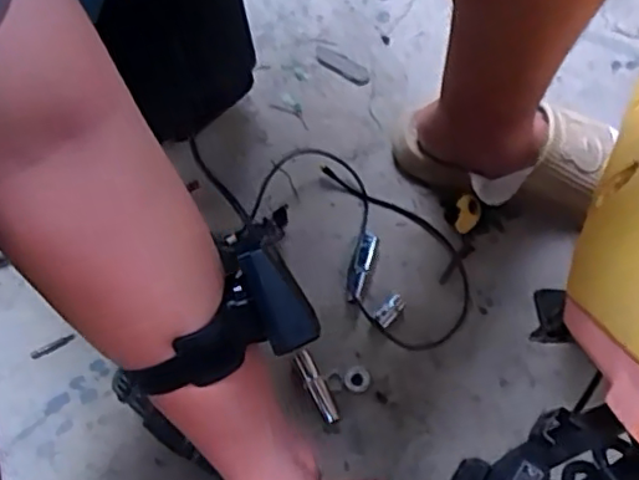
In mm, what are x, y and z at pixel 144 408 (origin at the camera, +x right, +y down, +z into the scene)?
(-170, 165, 655)

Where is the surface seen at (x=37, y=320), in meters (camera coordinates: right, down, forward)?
(-0.301, 0.087, 0.728)

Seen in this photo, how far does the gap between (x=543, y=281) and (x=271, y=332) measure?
17.37 inches

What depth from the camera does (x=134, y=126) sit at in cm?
37.4

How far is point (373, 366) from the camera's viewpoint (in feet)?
2.354

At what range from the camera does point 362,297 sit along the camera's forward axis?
2.480 ft

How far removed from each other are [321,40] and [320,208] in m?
0.224

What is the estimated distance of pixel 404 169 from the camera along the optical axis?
80.7 centimetres

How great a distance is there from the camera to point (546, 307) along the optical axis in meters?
0.645

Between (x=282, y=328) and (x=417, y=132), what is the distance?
0.431m

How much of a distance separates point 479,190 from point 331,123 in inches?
7.71

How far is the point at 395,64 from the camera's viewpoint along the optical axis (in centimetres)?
87.5

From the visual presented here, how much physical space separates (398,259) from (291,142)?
7.33 inches

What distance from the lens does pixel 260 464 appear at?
42.5 centimetres

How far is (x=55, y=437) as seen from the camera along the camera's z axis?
68.1cm

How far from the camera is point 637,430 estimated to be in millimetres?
284

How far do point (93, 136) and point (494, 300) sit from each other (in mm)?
516

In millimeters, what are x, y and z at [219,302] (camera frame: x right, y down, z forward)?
(-60, 39, 411)
